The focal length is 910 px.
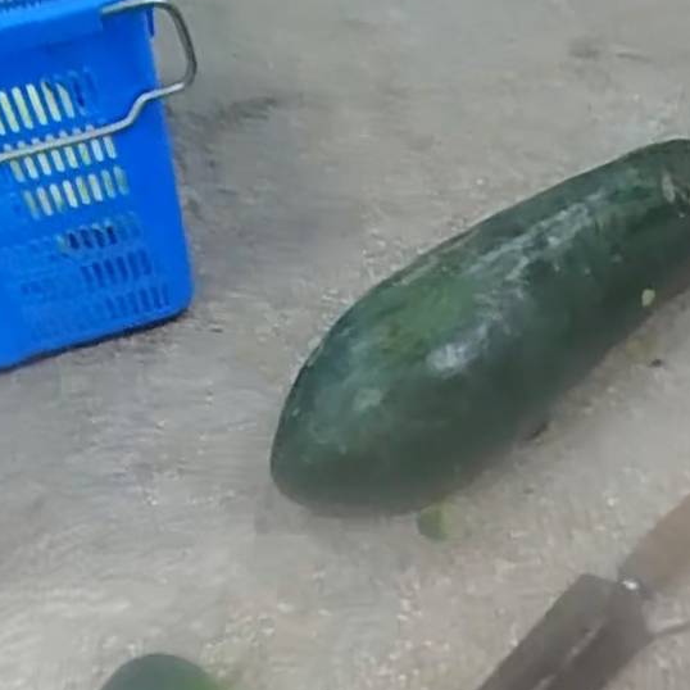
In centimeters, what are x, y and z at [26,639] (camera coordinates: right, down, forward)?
(-23.7, 21.8, 70.1)

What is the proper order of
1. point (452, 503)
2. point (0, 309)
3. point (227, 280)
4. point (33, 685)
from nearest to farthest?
point (33, 685)
point (452, 503)
point (0, 309)
point (227, 280)

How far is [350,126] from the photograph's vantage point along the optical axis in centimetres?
110.1

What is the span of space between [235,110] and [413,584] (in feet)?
2.28

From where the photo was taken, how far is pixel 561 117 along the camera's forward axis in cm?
106.7

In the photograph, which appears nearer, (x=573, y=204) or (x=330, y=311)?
(x=573, y=204)

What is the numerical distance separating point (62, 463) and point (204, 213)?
13.32 inches

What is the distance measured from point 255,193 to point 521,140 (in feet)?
1.05

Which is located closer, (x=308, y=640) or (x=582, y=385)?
(x=308, y=640)

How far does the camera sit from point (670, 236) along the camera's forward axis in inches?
30.58

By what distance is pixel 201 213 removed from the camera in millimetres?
1022

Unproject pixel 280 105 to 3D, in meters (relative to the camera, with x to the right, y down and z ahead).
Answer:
(-0.085, -0.314, 1.169)

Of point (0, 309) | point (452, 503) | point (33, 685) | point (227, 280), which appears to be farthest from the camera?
point (227, 280)

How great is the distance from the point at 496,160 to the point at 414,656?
58.2cm

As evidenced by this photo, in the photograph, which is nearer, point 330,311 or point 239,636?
point 239,636

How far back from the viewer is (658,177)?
2.636 ft

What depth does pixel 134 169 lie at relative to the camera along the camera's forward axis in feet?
2.56

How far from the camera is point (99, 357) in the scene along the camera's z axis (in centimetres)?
89.9

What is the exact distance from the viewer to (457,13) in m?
1.16

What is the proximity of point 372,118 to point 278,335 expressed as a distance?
13.75 inches

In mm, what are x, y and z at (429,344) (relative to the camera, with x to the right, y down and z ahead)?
(65, -1, 697)

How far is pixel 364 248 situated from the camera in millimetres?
981

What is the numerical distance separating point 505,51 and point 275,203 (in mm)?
362
